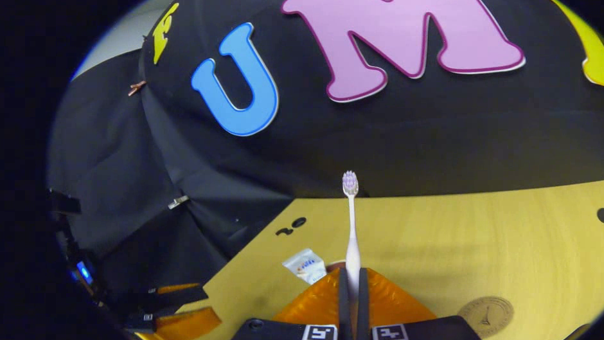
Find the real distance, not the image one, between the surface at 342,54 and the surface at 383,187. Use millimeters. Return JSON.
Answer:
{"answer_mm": 382}
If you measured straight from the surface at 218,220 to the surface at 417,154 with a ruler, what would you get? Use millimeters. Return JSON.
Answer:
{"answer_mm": 869}
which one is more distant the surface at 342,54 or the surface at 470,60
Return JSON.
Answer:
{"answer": "surface at 342,54"}
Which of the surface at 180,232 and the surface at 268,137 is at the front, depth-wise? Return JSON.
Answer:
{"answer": "surface at 268,137"}
